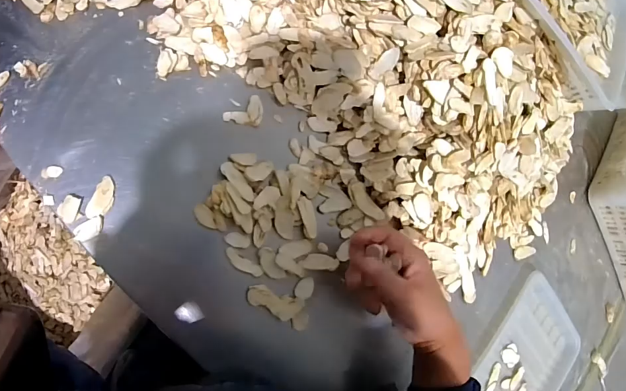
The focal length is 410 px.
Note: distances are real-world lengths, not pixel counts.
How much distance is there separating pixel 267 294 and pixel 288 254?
0.047m

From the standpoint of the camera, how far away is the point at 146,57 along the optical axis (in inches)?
16.04

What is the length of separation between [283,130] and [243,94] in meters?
0.060

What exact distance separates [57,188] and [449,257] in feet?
1.465

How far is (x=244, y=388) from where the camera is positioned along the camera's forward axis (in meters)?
0.287

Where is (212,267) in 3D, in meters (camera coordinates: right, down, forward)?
(-0.101, 0.074, 0.397)

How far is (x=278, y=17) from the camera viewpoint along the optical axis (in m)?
0.409

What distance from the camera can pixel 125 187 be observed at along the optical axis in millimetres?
379

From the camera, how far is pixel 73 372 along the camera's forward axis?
0.205 metres

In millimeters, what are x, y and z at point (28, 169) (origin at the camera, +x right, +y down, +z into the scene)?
(-295, -31, 348)

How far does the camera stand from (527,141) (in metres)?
0.429

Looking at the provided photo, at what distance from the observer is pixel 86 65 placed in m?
0.381

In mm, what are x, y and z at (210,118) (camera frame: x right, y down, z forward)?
(-108, -83, 418)

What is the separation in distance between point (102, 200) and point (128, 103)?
0.108 m

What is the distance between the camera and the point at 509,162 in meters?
0.416

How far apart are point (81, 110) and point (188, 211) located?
0.534 ft

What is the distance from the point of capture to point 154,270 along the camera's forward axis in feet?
1.239

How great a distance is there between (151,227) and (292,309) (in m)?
0.170
